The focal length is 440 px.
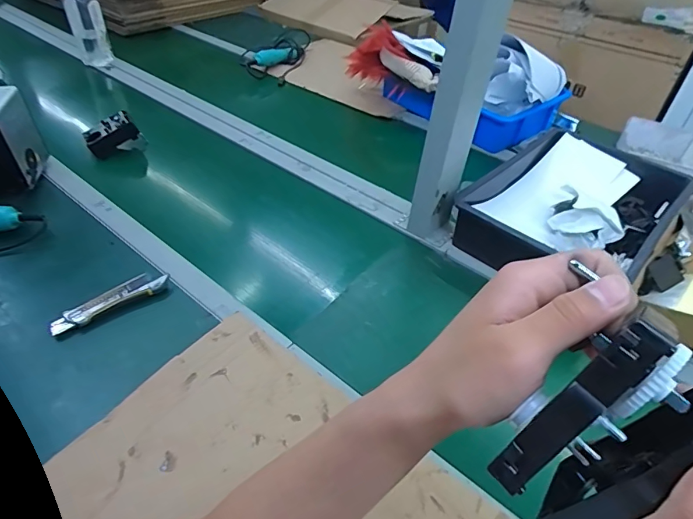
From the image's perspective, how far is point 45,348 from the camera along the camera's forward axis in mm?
554

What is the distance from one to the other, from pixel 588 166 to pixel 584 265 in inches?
29.08

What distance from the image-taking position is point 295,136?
1.175 metres

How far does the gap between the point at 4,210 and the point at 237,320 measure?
0.408m

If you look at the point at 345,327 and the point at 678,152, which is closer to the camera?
the point at 345,327

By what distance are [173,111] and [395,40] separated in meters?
0.609

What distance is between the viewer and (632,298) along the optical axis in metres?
0.200

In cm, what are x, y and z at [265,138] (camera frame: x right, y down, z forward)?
(-18.5, -27.5, 101.0)

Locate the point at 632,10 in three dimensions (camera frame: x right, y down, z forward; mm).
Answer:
(633, -552, 981)

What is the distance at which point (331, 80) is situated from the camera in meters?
1.560

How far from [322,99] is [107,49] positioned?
589 millimetres

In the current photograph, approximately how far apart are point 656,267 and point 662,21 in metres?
0.613

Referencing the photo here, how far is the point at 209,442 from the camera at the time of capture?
1.569 ft

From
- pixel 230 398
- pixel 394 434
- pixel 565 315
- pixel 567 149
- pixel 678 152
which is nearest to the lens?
pixel 565 315

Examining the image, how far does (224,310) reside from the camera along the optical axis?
2.035 feet

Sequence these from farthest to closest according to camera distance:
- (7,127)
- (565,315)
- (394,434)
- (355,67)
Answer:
1. (355,67)
2. (7,127)
3. (394,434)
4. (565,315)

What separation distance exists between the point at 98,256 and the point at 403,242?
0.484 metres

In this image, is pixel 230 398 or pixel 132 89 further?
pixel 132 89

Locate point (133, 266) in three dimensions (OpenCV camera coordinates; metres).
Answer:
(-0.312, 0.010, 0.648)

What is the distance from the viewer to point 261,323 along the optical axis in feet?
1.984

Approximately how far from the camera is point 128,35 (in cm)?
142.8

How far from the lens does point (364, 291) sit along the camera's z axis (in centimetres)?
67.5
